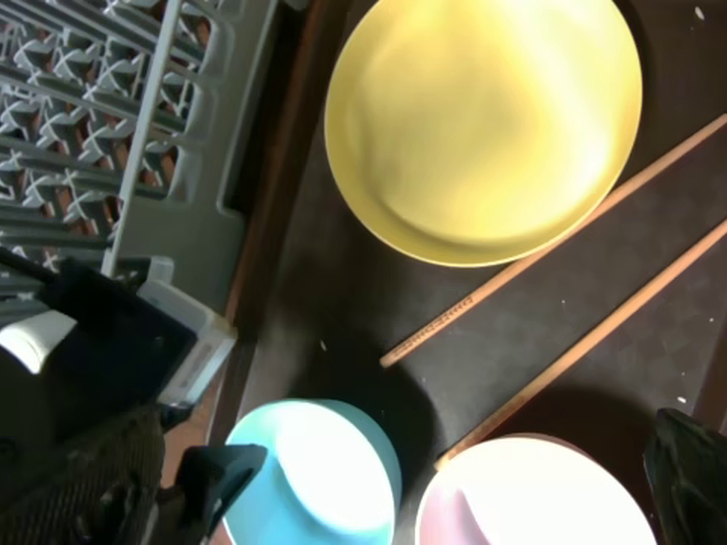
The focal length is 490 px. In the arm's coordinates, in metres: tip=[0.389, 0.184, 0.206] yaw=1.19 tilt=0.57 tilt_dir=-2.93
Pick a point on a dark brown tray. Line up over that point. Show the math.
Dark brown tray: at (336, 297)
Where the gripper would land: (518, 342)
Gap right in the picture ≈ -0.120 m
Gap up in the picture ≈ 0.025 m
Picture right, in the arm's axes = (cos(yaw), sin(yaw)) = (cos(1.19), sin(1.19)) = (0.372, 0.928)
Picture up, in the arm's axes = (-sin(yaw), cos(yaw)) = (-0.928, 0.372)
Move = gap right * picture right + gap up * picture up = -0.120 * (0.372, 0.928) + 0.025 * (-0.928, 0.372) = (-0.068, -0.102) m
Goal = tip + move = (0.389, 0.184) + (-0.068, -0.102) = (0.321, 0.082) m
Distance to move = sqrt((-0.068)^2 + (-0.102)^2) = 0.123 m
Already lined up (within 0.02 m)? 0.123 >= 0.02, so no
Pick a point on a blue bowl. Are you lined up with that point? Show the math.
Blue bowl: at (320, 498)
Where the gripper would land: (518, 342)
Gap right in the picture ≈ -0.132 m
Gap up in the picture ≈ -0.112 m
Picture right, in the arm's axes = (cos(yaw), sin(yaw)) = (cos(1.19), sin(1.19)) = (0.372, 0.928)
Picture up, in the arm's axes = (-sin(yaw), cos(yaw)) = (-0.928, 0.372)
Move = gap right * picture right + gap up * picture up = -0.132 * (0.372, 0.928) + (-0.112) * (-0.928, 0.372) = (0.055, -0.164) m
Goal = tip + move = (0.389, 0.184) + (0.055, -0.164) = (0.444, 0.020) m
Distance to move = sqrt(0.055^2 + (-0.164)^2) = 0.173 m
Lined up (within 0.02 m)? 0.173 >= 0.02, so no
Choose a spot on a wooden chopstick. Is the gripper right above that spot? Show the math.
Wooden chopstick: at (656, 285)
Where the gripper would land: (518, 342)
Gap right in the picture ≈ 0.073 m
Gap up in the picture ≈ 0.035 m
Picture right, in the arm's axes = (cos(yaw), sin(yaw)) = (cos(1.19), sin(1.19)) = (0.372, 0.928)
Picture up, in the arm's axes = (-sin(yaw), cos(yaw)) = (-0.928, 0.372)
Move = gap right * picture right + gap up * picture up = 0.073 * (0.372, 0.928) + 0.035 * (-0.928, 0.372) = (-0.005, 0.081) m
Goal = tip + move = (0.389, 0.184) + (-0.005, 0.081) = (0.384, 0.265) m
Distance to move = sqrt((-0.005)^2 + 0.081^2) = 0.081 m
Lined up (within 0.02 m)? 0.081 >= 0.02, so no
